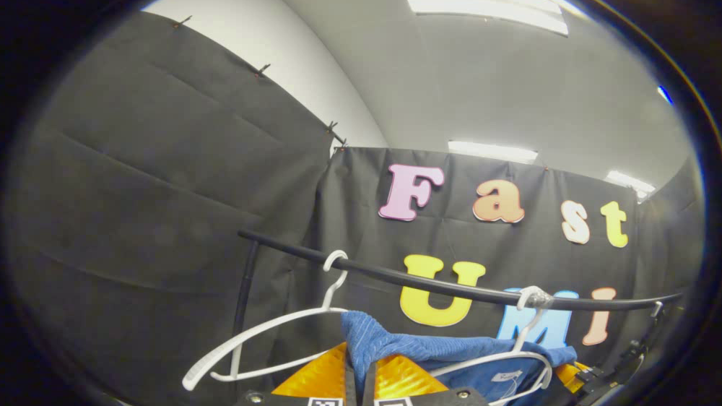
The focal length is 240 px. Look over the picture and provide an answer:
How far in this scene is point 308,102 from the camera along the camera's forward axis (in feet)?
4.728

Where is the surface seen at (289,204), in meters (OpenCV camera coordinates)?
(-0.343, 0.003, 1.067)

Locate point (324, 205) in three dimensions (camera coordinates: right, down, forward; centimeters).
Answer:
(-18.2, 1.3, 114.0)

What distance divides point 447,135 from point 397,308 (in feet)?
8.022

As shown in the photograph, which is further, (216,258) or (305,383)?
(216,258)

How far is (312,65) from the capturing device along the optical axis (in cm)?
147.9

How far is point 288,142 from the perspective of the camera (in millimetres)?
1102

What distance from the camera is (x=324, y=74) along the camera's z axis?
163.7 cm

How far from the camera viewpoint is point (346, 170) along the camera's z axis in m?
1.249

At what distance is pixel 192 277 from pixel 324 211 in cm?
70.2

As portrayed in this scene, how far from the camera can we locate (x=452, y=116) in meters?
2.262

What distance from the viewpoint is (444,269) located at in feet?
2.839

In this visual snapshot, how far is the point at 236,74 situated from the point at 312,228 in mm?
981

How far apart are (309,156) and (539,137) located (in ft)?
8.177

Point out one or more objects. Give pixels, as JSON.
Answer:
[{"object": "empty hanger", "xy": [266, 332]}]

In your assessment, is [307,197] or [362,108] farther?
[362,108]

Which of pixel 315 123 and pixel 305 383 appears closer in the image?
pixel 305 383

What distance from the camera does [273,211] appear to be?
987mm
